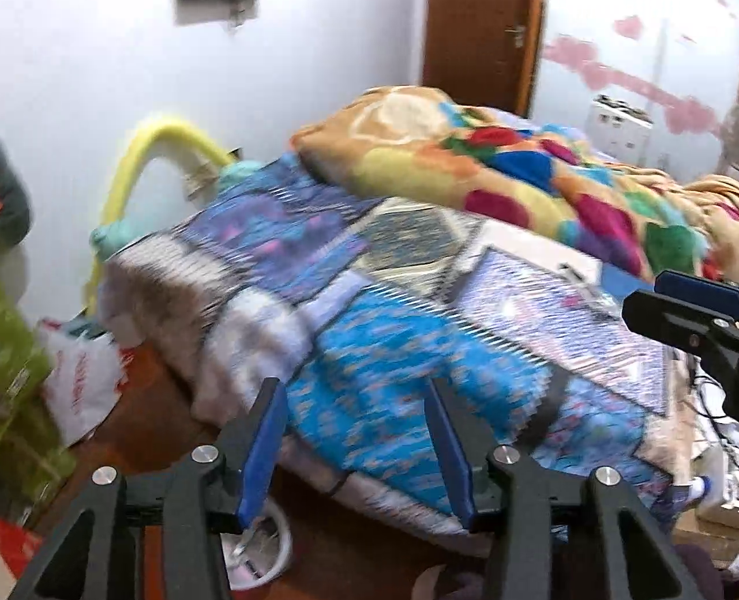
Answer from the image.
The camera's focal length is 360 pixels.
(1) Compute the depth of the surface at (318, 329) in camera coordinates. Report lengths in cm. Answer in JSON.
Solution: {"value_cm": 39.4}
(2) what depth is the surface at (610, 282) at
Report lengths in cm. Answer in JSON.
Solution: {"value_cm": 48.0}
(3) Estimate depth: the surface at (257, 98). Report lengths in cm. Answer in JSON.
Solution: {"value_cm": 129.3}
